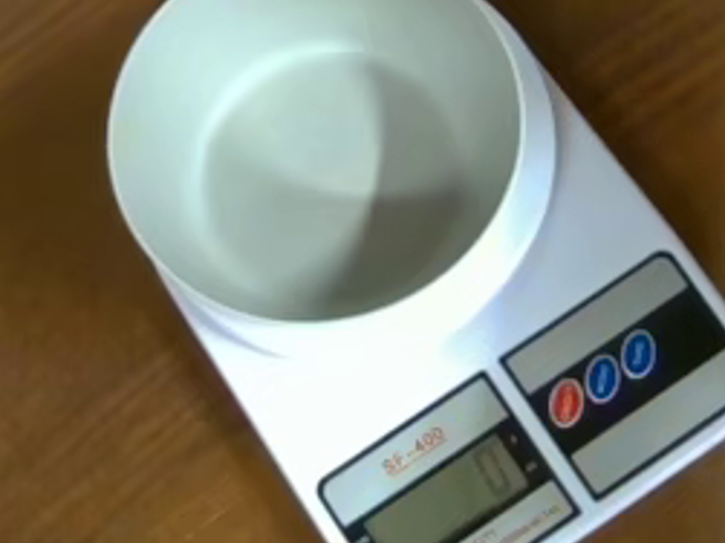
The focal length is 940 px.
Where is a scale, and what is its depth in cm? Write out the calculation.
Position in the image: (463, 452)
Endpoints: (287, 477), (670, 229)
Size in the image = sqrt((670 - 287)^2 + (477 - 229)^2) = 456 px
True size ≈ 15.2 cm
Distance = focal length * true size / size in the image = 940 * 15.2 / 456 = 31.3 cm
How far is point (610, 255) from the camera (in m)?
0.313
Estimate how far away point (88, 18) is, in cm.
38.2
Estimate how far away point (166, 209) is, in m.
0.292
